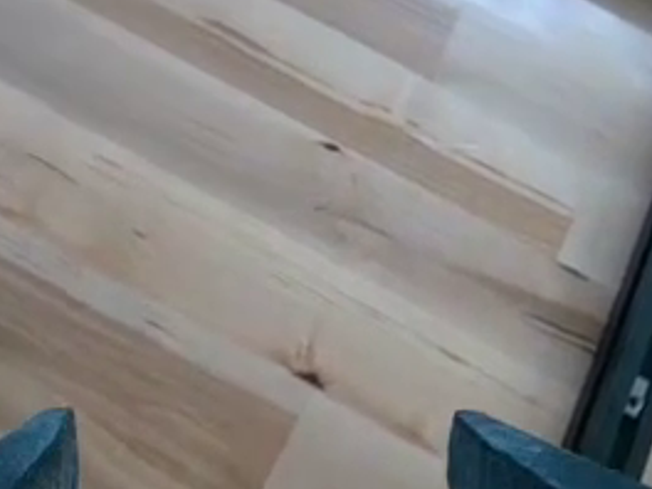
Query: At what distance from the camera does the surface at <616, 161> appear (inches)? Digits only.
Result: 13.5
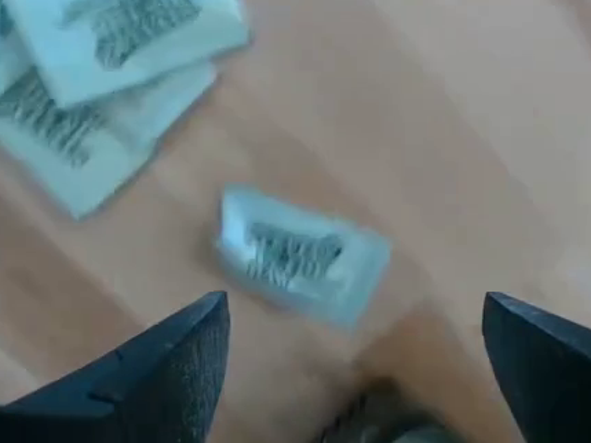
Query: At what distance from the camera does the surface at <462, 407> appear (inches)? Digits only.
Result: 6.5
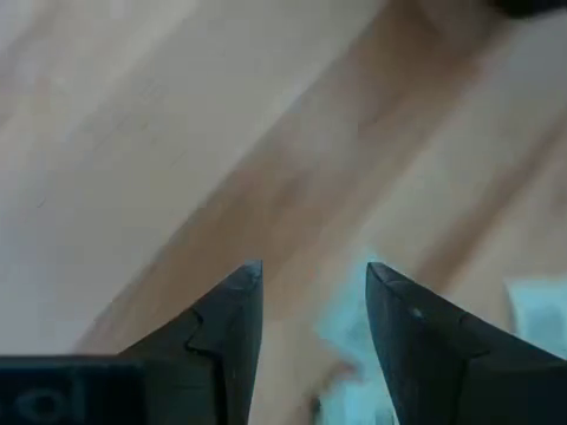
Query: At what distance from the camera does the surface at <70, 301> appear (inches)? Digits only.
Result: 4.6
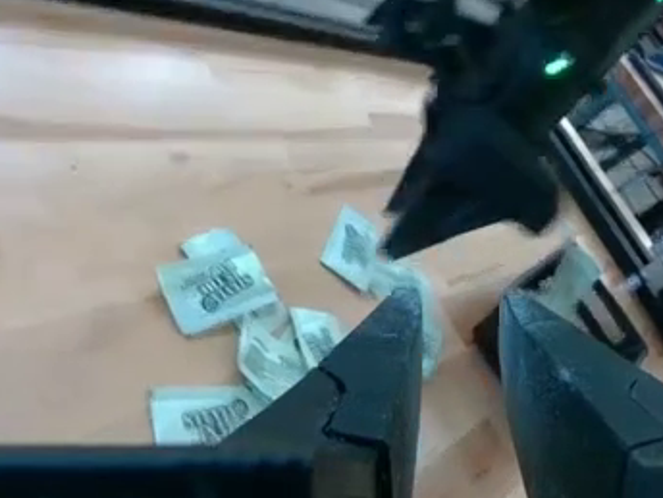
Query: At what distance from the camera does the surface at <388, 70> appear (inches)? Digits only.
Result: 23.3
